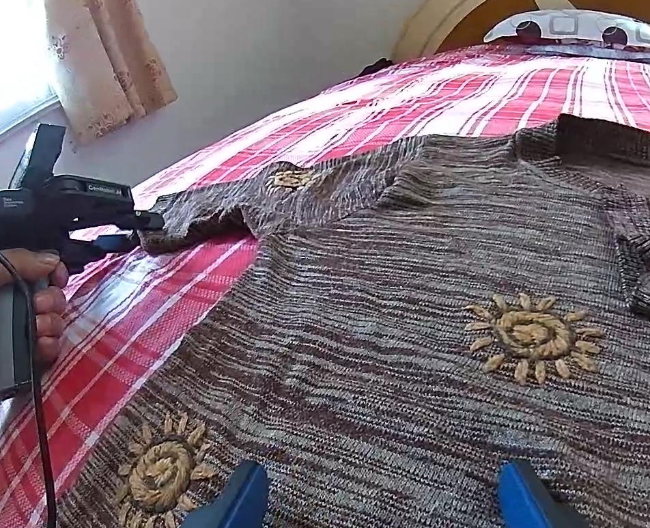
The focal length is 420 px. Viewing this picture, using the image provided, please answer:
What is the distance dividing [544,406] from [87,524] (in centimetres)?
17.3

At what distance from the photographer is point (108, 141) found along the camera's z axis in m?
1.296

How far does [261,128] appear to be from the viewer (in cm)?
72.3

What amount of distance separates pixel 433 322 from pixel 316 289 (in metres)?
0.067

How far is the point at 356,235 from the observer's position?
24.7 centimetres

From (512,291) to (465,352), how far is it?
4.2 centimetres

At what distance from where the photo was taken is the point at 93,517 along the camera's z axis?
0.122 m

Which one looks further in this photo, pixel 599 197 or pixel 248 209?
pixel 248 209

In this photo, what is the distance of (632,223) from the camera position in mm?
184

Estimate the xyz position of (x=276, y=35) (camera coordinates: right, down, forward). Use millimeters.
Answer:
(-265, -1135, 1832)

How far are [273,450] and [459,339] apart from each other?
80 millimetres

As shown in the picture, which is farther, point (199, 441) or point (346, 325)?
point (346, 325)

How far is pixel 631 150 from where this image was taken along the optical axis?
10.19 inches

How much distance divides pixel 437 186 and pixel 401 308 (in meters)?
0.125

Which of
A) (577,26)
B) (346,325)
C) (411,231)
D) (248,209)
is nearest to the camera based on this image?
(346,325)

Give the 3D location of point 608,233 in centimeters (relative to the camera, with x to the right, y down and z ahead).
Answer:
(15.0, -2.4, 18.9)

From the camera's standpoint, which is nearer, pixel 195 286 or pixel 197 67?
pixel 195 286

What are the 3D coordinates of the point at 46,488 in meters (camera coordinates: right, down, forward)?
(-0.130, 0.088, 0.137)

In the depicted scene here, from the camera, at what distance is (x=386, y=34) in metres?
1.743

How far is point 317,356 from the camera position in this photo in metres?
0.165

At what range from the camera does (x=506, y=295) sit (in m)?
0.166

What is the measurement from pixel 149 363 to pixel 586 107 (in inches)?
21.37

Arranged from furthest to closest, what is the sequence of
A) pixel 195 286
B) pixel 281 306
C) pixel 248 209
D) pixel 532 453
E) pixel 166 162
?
1. pixel 166 162
2. pixel 248 209
3. pixel 195 286
4. pixel 281 306
5. pixel 532 453
